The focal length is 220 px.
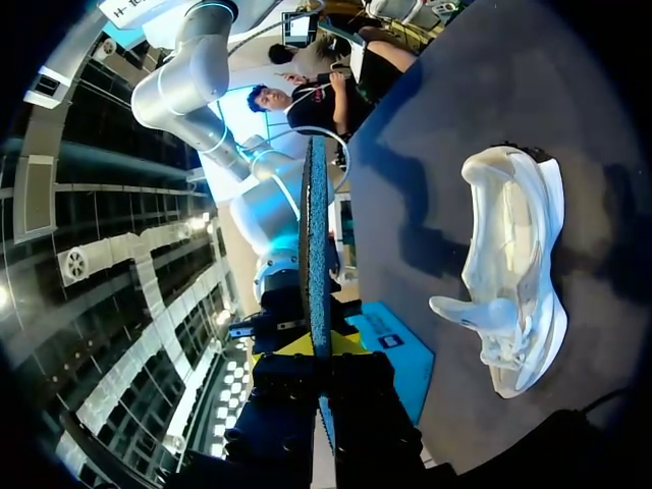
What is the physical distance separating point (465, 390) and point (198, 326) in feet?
21.34

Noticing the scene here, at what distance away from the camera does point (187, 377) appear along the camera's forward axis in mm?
4030

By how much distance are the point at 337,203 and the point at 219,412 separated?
19.078ft

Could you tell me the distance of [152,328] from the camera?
335.7 cm

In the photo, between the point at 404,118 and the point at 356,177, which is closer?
the point at 404,118

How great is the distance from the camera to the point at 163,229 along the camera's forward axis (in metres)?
4.23

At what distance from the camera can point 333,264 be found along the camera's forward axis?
6.069 ft

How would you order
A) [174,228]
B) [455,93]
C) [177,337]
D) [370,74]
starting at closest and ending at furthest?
[455,93] < [370,74] < [177,337] < [174,228]

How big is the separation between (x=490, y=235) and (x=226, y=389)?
663.4cm

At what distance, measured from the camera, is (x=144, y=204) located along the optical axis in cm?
368.1

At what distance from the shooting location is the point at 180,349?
4.12 metres

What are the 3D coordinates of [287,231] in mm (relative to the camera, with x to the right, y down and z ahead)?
(-60, -29, 349)

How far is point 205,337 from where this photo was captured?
5364 millimetres

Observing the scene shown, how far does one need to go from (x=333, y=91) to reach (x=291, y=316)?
53.73 inches

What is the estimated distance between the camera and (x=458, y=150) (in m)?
0.27

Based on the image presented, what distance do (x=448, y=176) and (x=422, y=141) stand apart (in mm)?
109

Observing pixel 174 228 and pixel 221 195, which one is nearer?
pixel 221 195

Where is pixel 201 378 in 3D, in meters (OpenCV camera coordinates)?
(-3.465, 3.632, 4.537)

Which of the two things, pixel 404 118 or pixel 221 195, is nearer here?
pixel 404 118

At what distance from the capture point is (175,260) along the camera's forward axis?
4719 mm

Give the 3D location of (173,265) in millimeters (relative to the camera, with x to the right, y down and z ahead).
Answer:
(-3929, 414, 4626)

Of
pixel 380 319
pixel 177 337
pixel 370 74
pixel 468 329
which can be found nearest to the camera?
pixel 468 329

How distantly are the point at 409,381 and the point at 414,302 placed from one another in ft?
0.66
